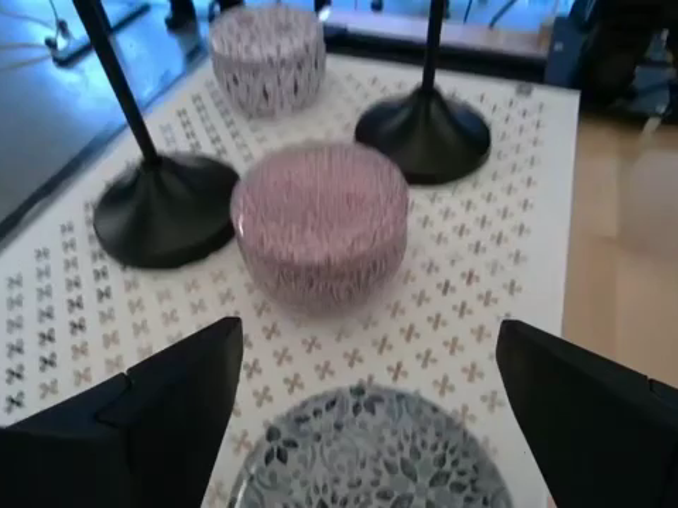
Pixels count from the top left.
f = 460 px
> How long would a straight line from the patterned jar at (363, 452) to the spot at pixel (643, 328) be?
I'd say 329 mm.
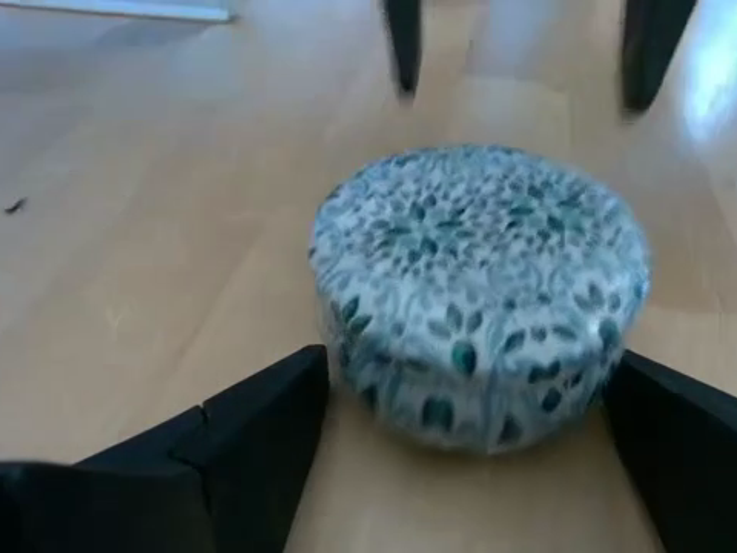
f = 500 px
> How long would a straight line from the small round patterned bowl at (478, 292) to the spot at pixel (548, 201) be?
I'd say 30 mm.
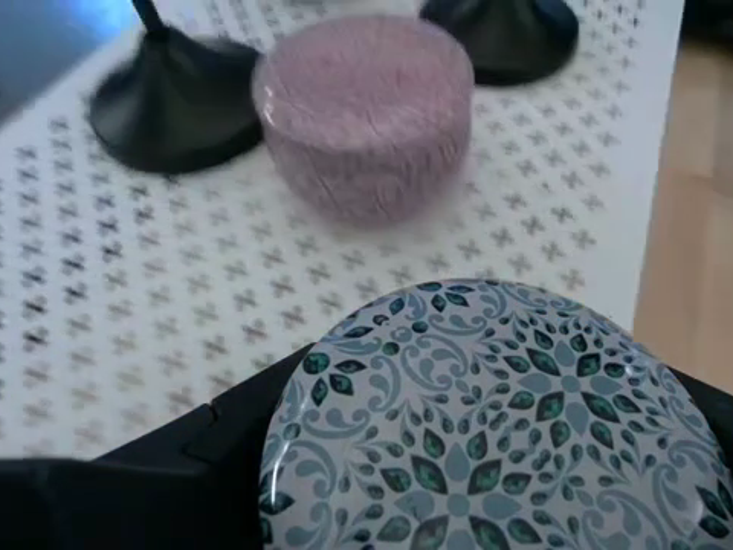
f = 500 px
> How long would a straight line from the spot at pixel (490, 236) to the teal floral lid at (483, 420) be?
I'd say 99 mm.
